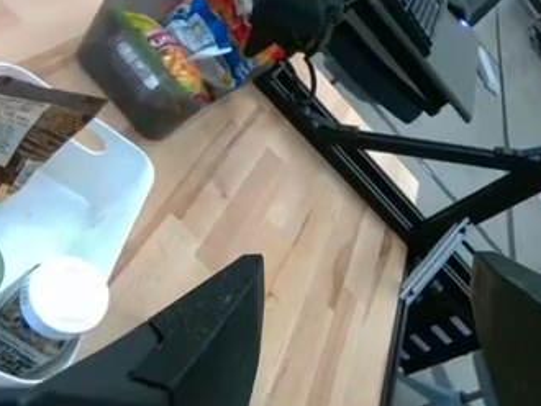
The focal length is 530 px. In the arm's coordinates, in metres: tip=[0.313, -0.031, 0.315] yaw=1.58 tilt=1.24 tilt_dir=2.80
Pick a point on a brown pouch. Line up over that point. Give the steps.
Brown pouch: pixel (20, 118)
Going straight down, the gripper lands: below the picture
Error right in the picture ≈ -0.055 m
Error up in the picture ≈ 0.210 m
Picture right, in the arm's axes = (cos(yaw), sin(yaw)) = (cos(1.58), sin(1.58)) = (-0.009, 1.000)
Picture up, in the arm's axes = (-sin(yaw), cos(yaw)) = (-1.000, -0.009)
Move = error right · picture right + error up · picture up = -0.055 · (-0.009, 1.000) + 0.210 · (-1.000, -0.009) = (-0.210, -0.057) m
New position = tip + move = (0.313, -0.031) + (-0.210, -0.057) = (0.103, -0.088) m
Length of the move = √((-0.210)² + (-0.057)²) = 0.218 m
Lined up before moving (within 0.02 m)? 0.218 ≥ 0.02, so no
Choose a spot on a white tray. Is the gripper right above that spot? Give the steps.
White tray: pixel (72, 212)
Going straight down, the gripper lands: below the picture
Error right in the picture ≈ 0.018 m
Error up in the picture ≈ 0.217 m
Picture right, in the arm's axes = (cos(yaw), sin(yaw)) = (cos(1.58), sin(1.58)) = (-0.009, 1.000)
Picture up, in the arm's axes = (-sin(yaw), cos(yaw)) = (-1.000, -0.009)
Move = error right · picture right + error up · picture up = 0.018 · (-0.009, 1.000) + 0.217 · (-1.000, -0.009) = (-0.217, 0.016) m
New position = tip + move = (0.313, -0.031) + (-0.217, 0.016) = (0.096, -0.015) m
Length of the move = √((-0.217)² + 0.016²) = 0.218 m
Lined up (within 0.02 m)? 0.218 ≥ 0.02, so no
